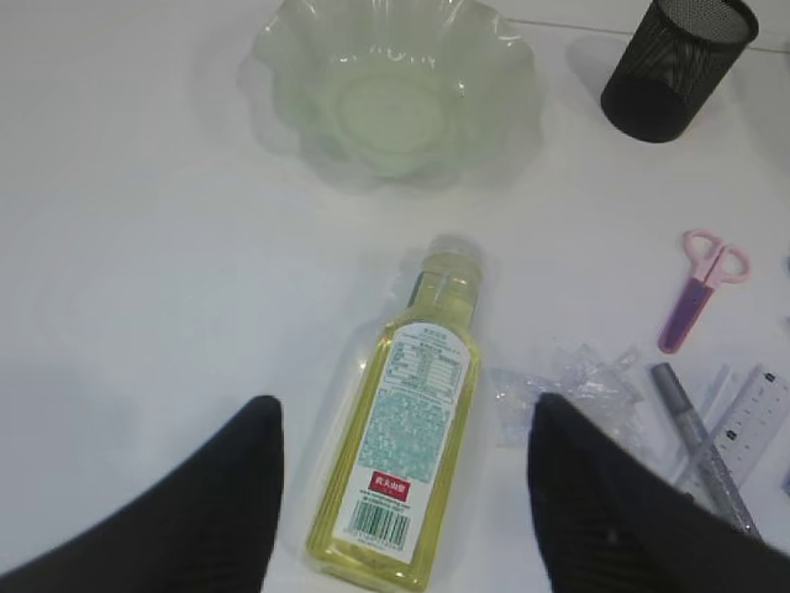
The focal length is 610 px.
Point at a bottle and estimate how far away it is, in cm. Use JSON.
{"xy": [377, 525], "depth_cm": 27.5}
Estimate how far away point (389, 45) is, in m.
0.526
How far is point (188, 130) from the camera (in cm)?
46.4
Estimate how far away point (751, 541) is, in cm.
7.1
